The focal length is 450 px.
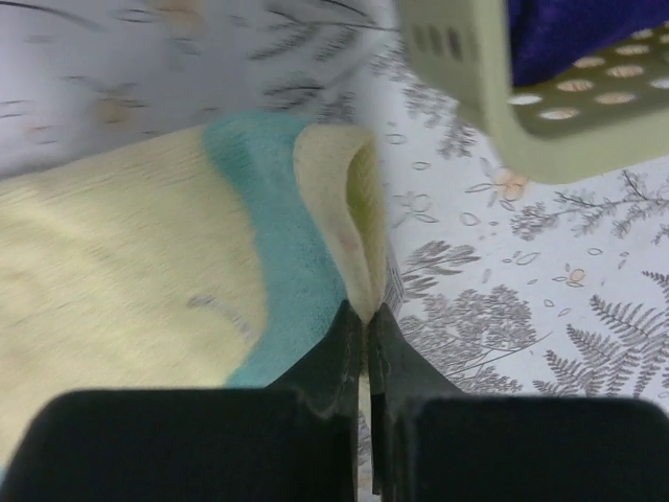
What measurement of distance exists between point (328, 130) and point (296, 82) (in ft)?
0.063

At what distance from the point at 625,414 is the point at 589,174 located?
2.94 inches

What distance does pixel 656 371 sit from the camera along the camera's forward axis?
0.845 feet

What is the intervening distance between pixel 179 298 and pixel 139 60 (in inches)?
3.39

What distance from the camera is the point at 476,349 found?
0.740ft

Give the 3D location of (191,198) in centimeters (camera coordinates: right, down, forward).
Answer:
(-5.1, -1.9, 16.7)

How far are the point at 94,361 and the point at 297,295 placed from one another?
85mm

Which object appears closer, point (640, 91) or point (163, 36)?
point (640, 91)

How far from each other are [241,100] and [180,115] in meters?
0.021

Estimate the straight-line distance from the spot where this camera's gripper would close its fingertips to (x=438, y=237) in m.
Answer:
0.061

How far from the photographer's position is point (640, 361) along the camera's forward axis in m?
0.251

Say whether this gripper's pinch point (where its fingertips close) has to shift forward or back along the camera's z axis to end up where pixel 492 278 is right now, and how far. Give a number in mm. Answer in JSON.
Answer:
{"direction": "forward", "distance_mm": 58}

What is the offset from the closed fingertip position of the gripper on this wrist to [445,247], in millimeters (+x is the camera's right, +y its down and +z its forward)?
(38, -21, 47)

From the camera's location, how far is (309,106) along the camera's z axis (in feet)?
0.528

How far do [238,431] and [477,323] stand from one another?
202mm

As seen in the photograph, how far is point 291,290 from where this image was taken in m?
0.185

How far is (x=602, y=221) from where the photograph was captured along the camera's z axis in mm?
202

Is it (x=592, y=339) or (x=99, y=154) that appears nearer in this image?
(x=99, y=154)

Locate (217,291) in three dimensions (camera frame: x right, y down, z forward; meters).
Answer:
(-0.046, 0.016, 0.184)

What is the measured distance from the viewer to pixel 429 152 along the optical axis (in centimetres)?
17.5

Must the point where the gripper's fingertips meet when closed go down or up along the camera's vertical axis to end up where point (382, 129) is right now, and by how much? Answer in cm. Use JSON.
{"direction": "up", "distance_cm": 6.4}

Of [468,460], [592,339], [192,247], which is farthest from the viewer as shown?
[592,339]

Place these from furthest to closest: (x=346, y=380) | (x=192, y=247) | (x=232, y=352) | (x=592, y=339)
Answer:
(x=592, y=339) > (x=232, y=352) > (x=192, y=247) > (x=346, y=380)

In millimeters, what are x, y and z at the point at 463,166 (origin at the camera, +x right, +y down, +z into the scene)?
(52, -34, 180)

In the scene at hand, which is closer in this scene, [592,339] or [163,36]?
[163,36]

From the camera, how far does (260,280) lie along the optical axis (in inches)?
7.25

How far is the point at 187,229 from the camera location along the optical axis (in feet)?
0.563
